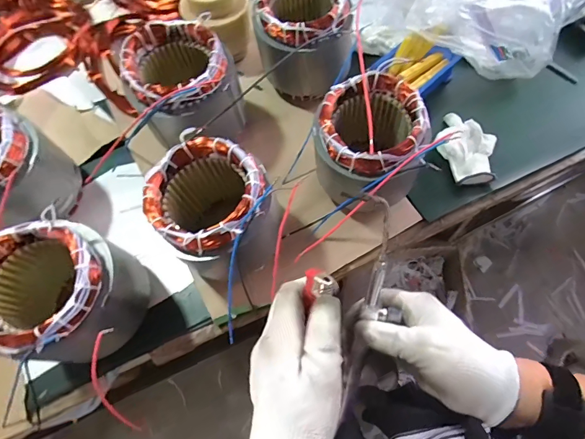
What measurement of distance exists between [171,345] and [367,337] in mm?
381

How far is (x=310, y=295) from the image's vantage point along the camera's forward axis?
0.269 meters

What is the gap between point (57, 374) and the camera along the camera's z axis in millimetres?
566

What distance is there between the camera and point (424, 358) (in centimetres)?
27.4

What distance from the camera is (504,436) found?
11.03 inches

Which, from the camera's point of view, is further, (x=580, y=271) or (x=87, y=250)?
(x=580, y=271)

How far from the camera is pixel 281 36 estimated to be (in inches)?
23.16

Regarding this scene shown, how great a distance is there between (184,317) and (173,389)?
33.53 inches

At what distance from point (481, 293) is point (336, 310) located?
1327mm

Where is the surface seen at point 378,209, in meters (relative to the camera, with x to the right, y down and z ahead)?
(0.135, -0.016, 0.600)

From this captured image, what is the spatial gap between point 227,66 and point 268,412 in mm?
479

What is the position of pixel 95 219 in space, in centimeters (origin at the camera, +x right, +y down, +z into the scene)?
(-30.9, 0.1, 65.5)

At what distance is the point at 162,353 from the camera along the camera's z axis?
56.8cm

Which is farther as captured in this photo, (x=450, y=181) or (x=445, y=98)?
(x=445, y=98)

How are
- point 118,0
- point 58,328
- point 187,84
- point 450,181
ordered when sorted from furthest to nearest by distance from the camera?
point 118,0 > point 450,181 > point 187,84 > point 58,328

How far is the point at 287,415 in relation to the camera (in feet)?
0.743

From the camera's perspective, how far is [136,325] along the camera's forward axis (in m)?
0.580

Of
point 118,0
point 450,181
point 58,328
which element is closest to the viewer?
point 58,328

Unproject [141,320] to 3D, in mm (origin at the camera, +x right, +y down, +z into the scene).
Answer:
(-213, 145, 584)

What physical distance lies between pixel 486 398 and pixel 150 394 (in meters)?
1.252

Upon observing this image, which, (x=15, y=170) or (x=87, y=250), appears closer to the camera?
(x=87, y=250)

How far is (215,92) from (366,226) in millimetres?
297

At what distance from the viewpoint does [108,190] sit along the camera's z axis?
0.678 m
